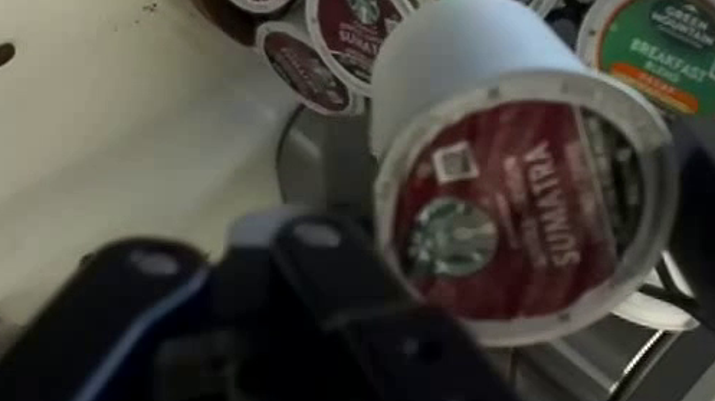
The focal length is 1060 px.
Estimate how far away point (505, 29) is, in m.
0.172
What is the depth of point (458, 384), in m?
0.091
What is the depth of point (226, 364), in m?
0.116
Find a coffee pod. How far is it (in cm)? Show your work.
Position in the image: (528, 186)
Endpoints: (376, 75), (639, 283)
Size in the image = √((639 - 376)² + (283 - 75)²) = 335 px
Real size ≈ 5.4 cm
Depth = focal length × real size / size in the image = 1060 × 5.4 / 335 = 17.1 cm
